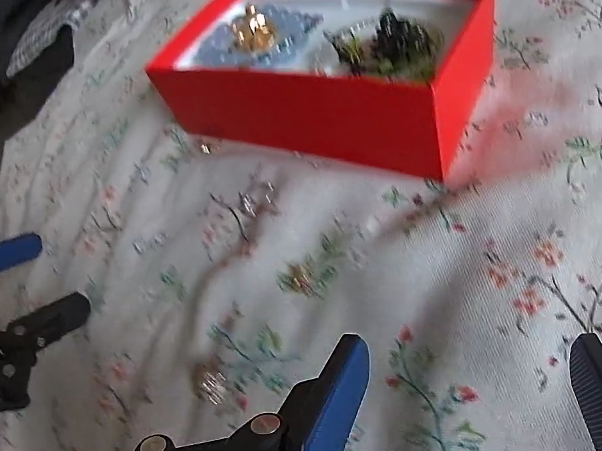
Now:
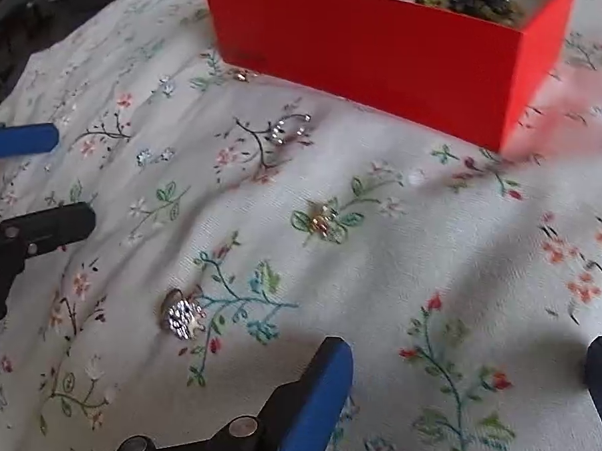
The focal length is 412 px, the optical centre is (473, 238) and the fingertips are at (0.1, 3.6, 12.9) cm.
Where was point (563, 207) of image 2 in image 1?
[503, 231]
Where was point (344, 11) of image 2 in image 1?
[274, 88]
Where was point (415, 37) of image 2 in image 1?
[341, 102]
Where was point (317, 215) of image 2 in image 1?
[297, 276]
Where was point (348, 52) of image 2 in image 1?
[290, 121]
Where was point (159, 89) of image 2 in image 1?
[136, 175]
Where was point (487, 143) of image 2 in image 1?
[432, 175]
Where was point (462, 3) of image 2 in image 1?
[381, 49]
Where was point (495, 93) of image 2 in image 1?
[424, 139]
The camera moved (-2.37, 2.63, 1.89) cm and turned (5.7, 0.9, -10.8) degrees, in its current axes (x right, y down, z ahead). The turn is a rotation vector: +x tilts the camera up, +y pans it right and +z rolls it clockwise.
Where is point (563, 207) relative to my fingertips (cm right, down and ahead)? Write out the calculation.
Same point in image 1: (503, 231)
Lens distortion: small
With the camera's turn undone = (503, 231) rotated by (-5.7, -0.9, 10.8) degrees = (494, 277)
Parallax in y = 277 − 207 = 70 px
Pixels from centre = 277 − 238 = 39 px
Depth = (focal length × move down − pixels from centre × move ahead) / parallax = (412 × 2.63 − 39 × 1.89) / 70 = (1083.56 − 73.71) / 70 = 1009.85 / 70 = 14.4 cm
Right of the camera = (x − centre x) × depth / focal length = (563 − 473) × 14.4 / 412 = 3.1 cm
Down from the camera = (y − centre y) × depth / focal length = (207 − 238) × 14.4 / 412 = -1.1 cm
From the fingertips = (right, down, depth) − fingertips = (3.1, -1.1, 14.4) − (0.1, 3.6, 12.9) = (3.0, -4.7, 1.5) cm
Between the fingers? no
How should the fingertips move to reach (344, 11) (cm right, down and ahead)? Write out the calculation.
Same point in image 1: (274, 88)
Lens distortion: too large to triangulate
Depth ≈ 14.1 cm
Right of the camera ≈ -5.2 cm
Down from the camera ≈ -9.1 cm
From the fingertips = (right, down, depth) − fingertips = (-5.2, -9.1, 14.1) − (0.1, 3.6, 12.9) = (-5.3, -12.7, 1.2) cm
Between the fingers? no
